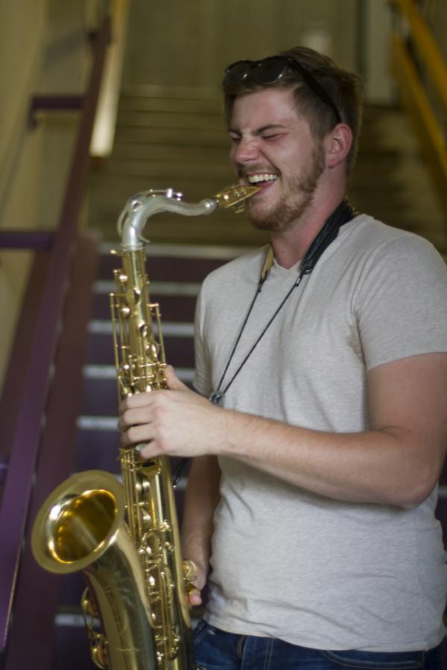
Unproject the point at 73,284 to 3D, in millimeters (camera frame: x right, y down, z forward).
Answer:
(-731, -248, 4539)

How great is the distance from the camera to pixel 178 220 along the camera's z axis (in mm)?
6316

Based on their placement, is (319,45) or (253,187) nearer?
(253,187)

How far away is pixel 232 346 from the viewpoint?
6.95 ft

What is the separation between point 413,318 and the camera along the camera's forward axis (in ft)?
5.67

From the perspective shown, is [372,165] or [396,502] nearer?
[396,502]

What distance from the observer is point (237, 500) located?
1.94 m

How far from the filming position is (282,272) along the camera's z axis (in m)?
2.13

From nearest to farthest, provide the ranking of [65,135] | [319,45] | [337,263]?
[337,263]
[65,135]
[319,45]

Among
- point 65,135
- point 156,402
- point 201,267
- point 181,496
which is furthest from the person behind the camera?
point 65,135

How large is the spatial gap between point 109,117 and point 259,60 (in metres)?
4.98

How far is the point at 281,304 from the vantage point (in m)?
2.04

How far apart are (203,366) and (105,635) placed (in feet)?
2.28

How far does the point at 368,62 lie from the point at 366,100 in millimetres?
1760

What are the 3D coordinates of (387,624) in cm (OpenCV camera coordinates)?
(31, 54, 175)

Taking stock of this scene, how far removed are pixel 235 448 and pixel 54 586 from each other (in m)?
1.38

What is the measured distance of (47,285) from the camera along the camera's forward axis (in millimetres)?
3295

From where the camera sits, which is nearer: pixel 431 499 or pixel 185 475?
pixel 431 499

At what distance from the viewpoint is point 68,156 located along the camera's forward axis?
6355 millimetres

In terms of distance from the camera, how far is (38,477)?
10.2 feet

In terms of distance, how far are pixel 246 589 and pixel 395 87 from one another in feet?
24.5

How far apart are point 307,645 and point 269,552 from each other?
0.19 metres

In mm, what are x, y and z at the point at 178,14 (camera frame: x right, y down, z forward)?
(-491, -3494, 10156)
